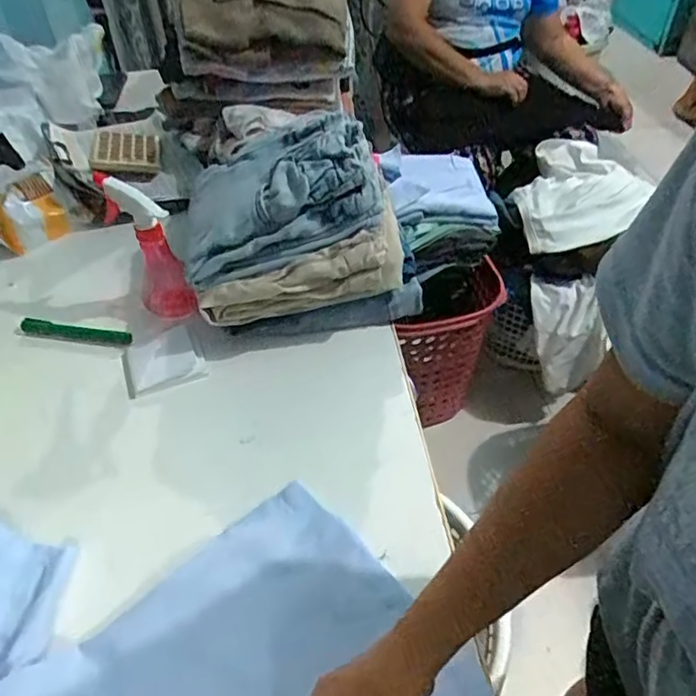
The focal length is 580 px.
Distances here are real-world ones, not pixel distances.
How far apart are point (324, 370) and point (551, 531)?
363mm

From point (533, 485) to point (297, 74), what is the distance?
75.1cm

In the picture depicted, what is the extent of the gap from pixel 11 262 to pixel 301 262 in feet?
1.629

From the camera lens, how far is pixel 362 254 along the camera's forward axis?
0.630 metres

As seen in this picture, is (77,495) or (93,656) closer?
(93,656)

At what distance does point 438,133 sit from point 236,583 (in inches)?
49.26

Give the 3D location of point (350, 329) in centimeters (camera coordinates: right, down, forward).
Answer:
(0.3, -2.3, 70.7)

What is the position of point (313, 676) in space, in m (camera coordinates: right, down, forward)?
(-0.027, 0.257, 0.452)

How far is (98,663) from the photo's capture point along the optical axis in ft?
1.511

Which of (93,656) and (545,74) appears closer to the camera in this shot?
(93,656)

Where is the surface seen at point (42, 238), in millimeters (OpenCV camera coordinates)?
(-458, -164, 868)

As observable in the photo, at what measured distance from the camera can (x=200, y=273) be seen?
0.634 m

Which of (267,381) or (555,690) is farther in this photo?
(555,690)

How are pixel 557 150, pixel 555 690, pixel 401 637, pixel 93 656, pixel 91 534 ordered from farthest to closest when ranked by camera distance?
pixel 557 150, pixel 555 690, pixel 91 534, pixel 93 656, pixel 401 637

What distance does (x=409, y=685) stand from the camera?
0.358 meters

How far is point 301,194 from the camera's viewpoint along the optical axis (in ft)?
1.987

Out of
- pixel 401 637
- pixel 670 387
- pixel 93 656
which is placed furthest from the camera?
pixel 93 656

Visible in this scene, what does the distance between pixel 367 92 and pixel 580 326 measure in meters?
0.827

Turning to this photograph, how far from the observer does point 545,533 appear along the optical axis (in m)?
0.375

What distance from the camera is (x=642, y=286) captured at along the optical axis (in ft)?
0.985

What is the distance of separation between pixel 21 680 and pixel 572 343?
114.3 centimetres

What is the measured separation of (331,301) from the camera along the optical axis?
670mm

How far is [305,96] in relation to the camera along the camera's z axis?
2.990 ft
